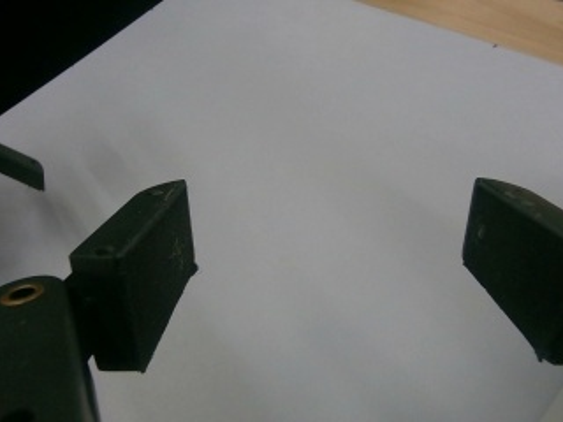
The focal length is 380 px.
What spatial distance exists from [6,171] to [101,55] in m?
0.26

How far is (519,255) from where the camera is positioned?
0.08 metres

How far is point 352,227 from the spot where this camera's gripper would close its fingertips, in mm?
148

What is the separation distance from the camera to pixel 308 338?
22.6 cm

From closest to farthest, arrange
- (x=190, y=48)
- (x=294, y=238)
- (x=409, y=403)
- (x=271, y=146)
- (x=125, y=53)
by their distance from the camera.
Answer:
(x=409, y=403), (x=294, y=238), (x=271, y=146), (x=190, y=48), (x=125, y=53)

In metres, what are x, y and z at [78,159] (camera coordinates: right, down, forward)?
(-0.199, -0.051, 0.387)

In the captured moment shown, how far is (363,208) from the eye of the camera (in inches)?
10.29

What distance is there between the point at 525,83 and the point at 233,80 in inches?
10.07

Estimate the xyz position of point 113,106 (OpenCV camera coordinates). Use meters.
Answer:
(-0.180, -0.112, 0.420)

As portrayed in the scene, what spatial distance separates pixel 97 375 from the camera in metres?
0.26

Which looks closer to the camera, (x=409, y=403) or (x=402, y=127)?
(x=409, y=403)

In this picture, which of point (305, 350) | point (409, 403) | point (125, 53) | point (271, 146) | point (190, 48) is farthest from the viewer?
point (125, 53)

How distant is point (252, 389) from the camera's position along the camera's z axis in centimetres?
22.1

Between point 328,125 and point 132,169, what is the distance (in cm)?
18.1

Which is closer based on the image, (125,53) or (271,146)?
(271,146)

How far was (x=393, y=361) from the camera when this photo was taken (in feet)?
0.67

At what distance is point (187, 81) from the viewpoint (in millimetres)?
403

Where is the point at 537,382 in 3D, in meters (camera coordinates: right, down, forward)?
(0.126, 0.084, 0.179)

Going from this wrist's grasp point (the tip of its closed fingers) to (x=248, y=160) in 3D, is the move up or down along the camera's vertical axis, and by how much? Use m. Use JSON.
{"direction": "up", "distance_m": 0.048}

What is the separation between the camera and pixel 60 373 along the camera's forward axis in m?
0.05

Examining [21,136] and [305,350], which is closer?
[305,350]

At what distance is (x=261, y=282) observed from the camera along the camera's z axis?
0.837 feet

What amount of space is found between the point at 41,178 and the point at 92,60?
0.853 feet

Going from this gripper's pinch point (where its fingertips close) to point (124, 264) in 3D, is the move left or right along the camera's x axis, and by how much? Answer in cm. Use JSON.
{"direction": "left", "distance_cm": 4.3}

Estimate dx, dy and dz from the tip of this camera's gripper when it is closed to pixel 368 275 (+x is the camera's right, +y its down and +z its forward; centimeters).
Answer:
(3.9, 3.3, 12.4)

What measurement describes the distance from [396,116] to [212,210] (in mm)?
162

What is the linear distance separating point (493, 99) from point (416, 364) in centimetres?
20.2
